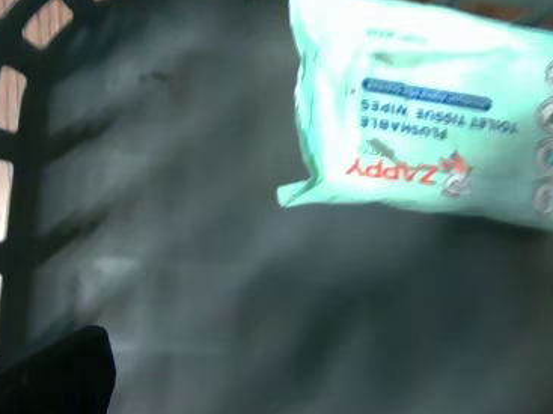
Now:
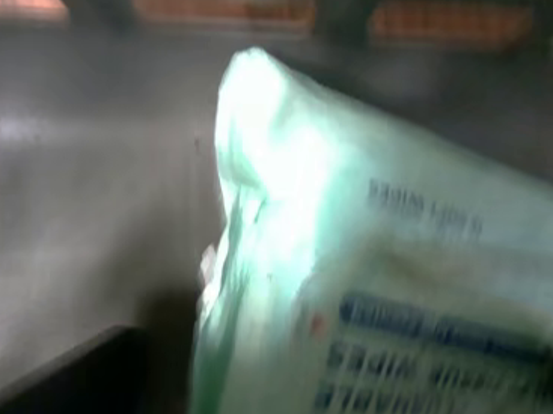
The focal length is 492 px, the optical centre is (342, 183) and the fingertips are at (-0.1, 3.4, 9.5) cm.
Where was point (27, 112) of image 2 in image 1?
[200, 37]
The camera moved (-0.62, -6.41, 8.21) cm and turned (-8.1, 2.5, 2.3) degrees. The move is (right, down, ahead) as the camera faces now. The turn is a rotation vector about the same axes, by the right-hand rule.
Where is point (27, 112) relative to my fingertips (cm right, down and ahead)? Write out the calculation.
In image 1: (200, 37)
Lens distortion: small
Without the rotation = (200, 37) rotated by (8.1, -2.5, -2.3) degrees = (160, -38)
Shift in y = -38 - 112 = -150 px
Pixels from centre = -38 - 183 = -221 px
Depth = (focal length * move down - pixels from centre * move ahead) / shift = (492 * (-6.41) - (-221) * 8.21) / (-150) = (-3153.72 - (-1814.41)) / (-150) = -1339.31 / (-150) = 8.9 cm
Right of the camera = (x - centre x) * depth / focal length = (27 - 342) * 8.9 / 492 = -5.7 cm
Down from the camera = (y - centre y) * depth / focal length = (112 - 183) * 8.9 / 492 = -1.3 cm
From the fingertips = (right, down, depth) - fingertips = (-5.7, -1.3, 8.9) - (-0.1, 3.4, 9.5) = (-5.6, -4.7, -0.6) cm
Is that point where the fingertips would close? no
